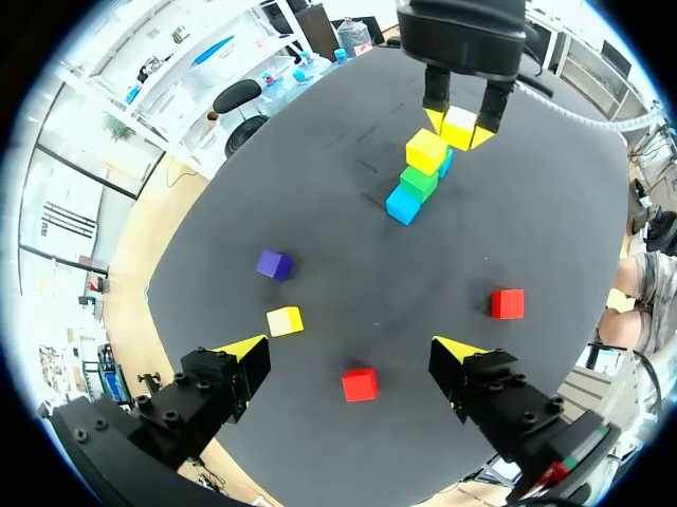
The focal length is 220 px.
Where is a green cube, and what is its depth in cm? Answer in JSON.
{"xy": [419, 185], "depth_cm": 20.7}
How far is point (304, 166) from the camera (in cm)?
31.9
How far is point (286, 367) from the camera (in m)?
0.262
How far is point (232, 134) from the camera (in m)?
1.003
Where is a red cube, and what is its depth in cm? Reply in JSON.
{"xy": [361, 388], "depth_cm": 20.4}
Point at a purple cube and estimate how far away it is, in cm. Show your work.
Pixel: (273, 264)
Opposite edges: (259, 259), (289, 270)
Span in the image = √((289 - 259)² + (270 - 259)²) = 32 px
Actual span ≈ 4.1 cm
Distance from the camera = focal length · actual span / span in the image = 220 · 4.1 / 32 = 28.2 cm
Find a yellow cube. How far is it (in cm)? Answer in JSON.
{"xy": [426, 150], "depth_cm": 17.9}
